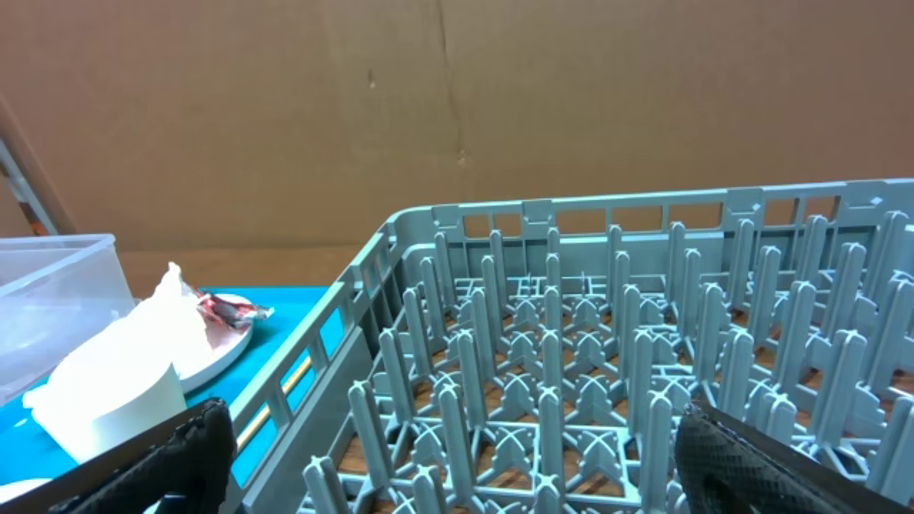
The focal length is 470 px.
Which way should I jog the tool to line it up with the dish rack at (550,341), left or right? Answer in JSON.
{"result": "right"}

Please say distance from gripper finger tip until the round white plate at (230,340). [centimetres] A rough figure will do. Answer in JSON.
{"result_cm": 42}

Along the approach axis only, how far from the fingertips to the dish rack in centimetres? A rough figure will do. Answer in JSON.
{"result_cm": 16}

